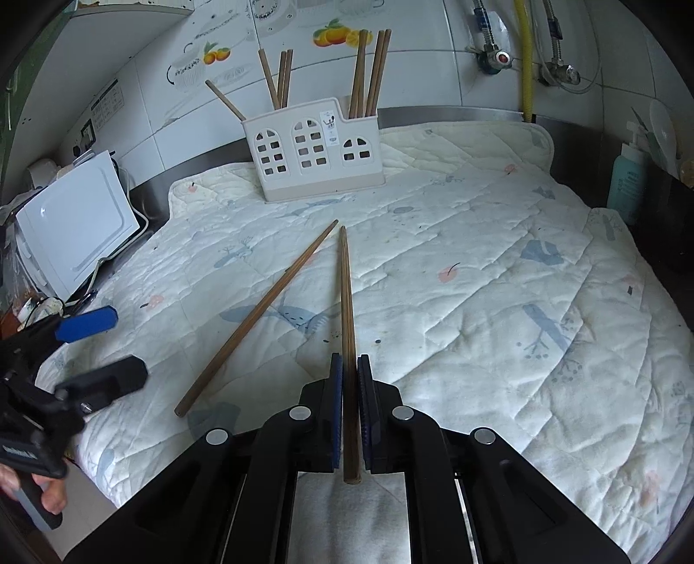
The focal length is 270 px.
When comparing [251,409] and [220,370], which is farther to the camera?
[220,370]

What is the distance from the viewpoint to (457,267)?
0.193 m

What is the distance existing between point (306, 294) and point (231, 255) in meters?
0.133

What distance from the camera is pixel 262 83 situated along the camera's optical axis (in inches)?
13.99

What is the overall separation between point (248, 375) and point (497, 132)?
47.2 cm

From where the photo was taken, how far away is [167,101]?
371mm

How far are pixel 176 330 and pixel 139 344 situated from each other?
0.162ft

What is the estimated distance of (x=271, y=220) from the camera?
0.332 m

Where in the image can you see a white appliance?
(75, 219)

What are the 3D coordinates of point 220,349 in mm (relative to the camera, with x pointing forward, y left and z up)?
(172, 88, -38)

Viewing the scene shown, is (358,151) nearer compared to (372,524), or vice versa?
(372,524)

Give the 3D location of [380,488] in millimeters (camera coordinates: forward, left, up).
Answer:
(92, -15, -83)

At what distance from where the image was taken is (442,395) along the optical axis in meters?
0.120

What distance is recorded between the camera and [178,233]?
40.0 cm

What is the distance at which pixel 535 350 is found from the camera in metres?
0.123

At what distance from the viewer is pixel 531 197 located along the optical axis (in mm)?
274

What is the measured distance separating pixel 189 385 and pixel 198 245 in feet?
0.785

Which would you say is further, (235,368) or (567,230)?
(567,230)
